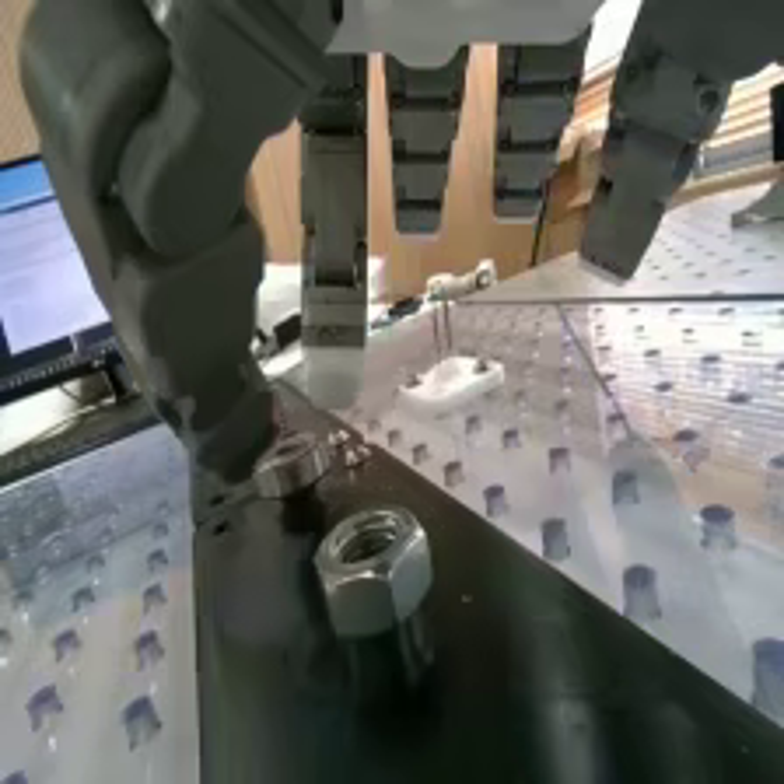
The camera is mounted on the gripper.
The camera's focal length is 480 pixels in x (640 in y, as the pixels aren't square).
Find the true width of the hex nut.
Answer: roughly 1.8 cm
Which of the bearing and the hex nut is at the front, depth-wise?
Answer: The hex nut is nearer the lens.
